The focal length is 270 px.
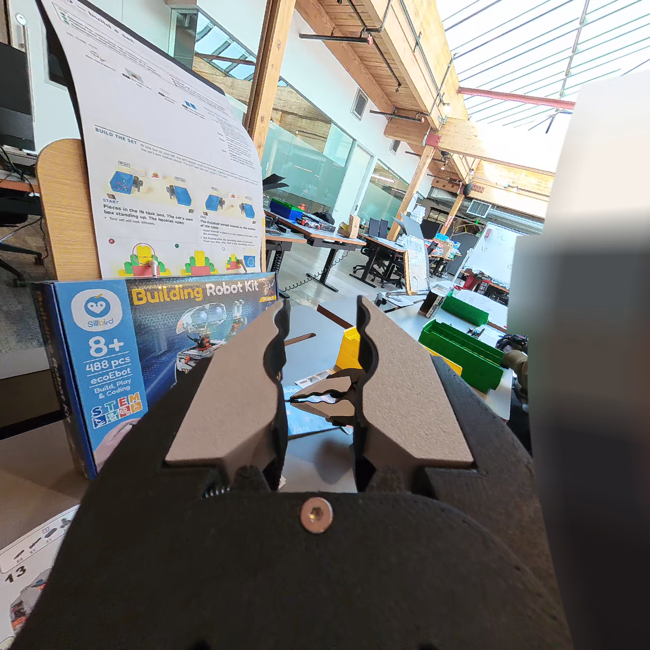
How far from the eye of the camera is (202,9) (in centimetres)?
302.0

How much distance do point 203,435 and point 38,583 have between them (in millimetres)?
334

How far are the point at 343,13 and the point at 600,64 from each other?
4250 mm

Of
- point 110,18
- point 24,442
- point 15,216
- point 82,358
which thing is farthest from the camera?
point 15,216

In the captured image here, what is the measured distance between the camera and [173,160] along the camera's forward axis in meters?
0.397

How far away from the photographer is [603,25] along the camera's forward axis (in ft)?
13.215

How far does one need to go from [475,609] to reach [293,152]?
5.823 m

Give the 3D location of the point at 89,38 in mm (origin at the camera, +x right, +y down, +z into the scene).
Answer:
(-290, -352, 335)

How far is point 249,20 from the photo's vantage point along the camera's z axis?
3.368 meters

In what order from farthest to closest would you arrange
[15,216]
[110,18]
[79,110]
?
[15,216]
[110,18]
[79,110]

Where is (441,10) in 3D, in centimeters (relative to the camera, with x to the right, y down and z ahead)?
(178.9, -482.3, 418.4)

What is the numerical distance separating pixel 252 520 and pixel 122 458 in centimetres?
3.8

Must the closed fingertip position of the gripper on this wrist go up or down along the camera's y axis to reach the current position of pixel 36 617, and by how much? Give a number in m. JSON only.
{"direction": "down", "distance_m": 0.060}

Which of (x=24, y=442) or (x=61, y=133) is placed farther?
(x=61, y=133)

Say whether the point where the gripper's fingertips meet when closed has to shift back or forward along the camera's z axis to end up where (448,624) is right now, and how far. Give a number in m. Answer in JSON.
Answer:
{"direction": "back", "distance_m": 0.114}

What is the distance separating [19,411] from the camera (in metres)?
0.362

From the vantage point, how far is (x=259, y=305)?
0.482 meters

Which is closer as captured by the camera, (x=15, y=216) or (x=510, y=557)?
(x=510, y=557)

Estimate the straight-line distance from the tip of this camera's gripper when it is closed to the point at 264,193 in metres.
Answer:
5.390

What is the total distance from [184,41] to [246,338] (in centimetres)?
513.3

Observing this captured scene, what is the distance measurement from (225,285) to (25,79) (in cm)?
139.5

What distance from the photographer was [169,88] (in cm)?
40.7

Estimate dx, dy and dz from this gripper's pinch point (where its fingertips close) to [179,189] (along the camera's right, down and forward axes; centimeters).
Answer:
(-21.8, -19.0, 25.7)

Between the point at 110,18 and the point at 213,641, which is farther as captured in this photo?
the point at 110,18

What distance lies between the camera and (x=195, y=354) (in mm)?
385

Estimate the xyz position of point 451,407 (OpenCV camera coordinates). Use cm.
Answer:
(3.5, 2.3, 7.5)

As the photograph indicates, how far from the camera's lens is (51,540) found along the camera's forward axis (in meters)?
0.256
